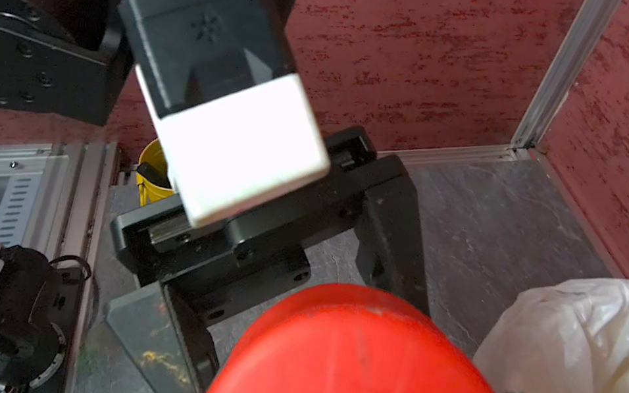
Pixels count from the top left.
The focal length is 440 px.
the spot at pixel (56, 141) depth (from camera):
27.3 inches
distance the spot at pixel (56, 141) to the spot at pixel (376, 377):
29.2 inches
the spot at pixel (376, 377) vs the spot at pixel (622, 208) nearer:
The spot at pixel (376, 377)
